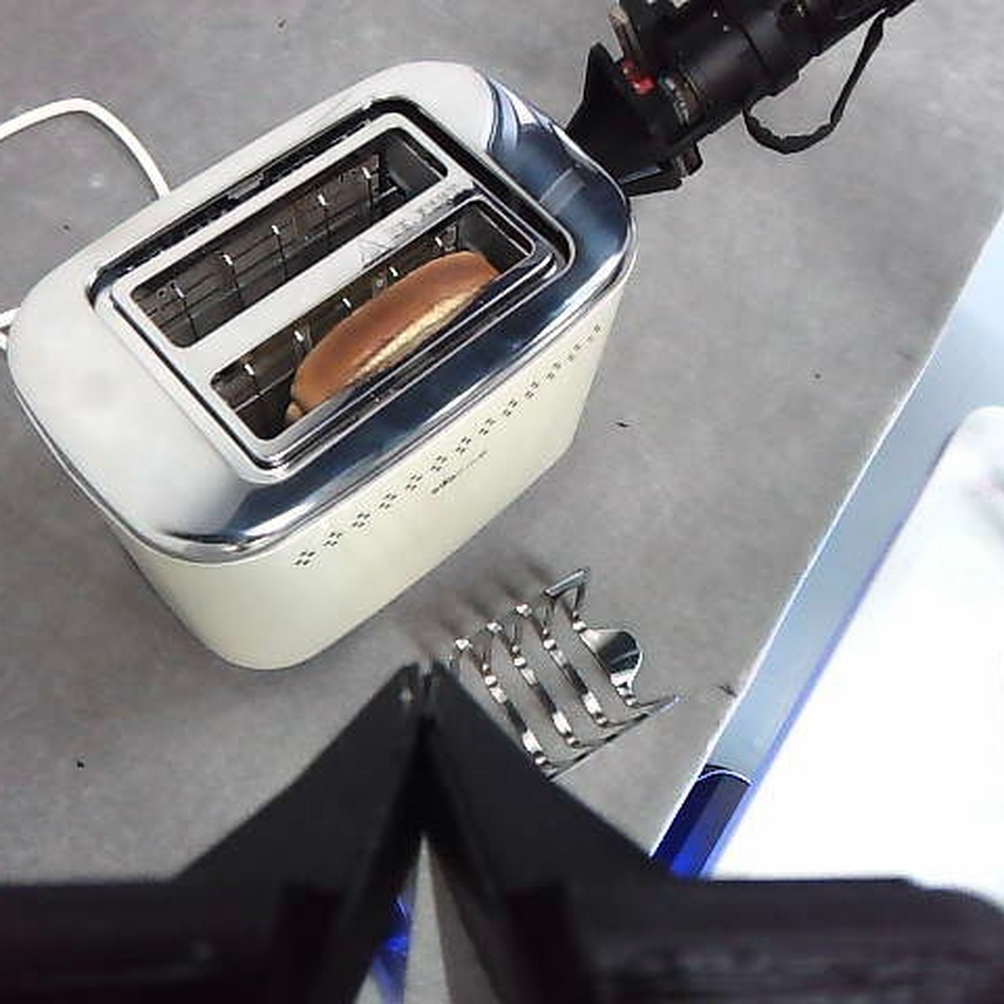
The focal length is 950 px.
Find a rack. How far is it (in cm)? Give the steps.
Pixel: (551, 672)
Edges: (508, 607), (603, 745)
Apparent size = √((603 − 508)² + (745 − 607)²) = 168 px
True size ≈ 8.5 cm
Depth = focal length × true size / apparent size = 950 × 8.5 / 168 = 48.1 cm
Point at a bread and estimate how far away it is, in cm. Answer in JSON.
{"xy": [394, 327], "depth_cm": 35.6}
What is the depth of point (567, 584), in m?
0.51
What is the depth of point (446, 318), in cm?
36.7
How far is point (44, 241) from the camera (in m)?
0.60
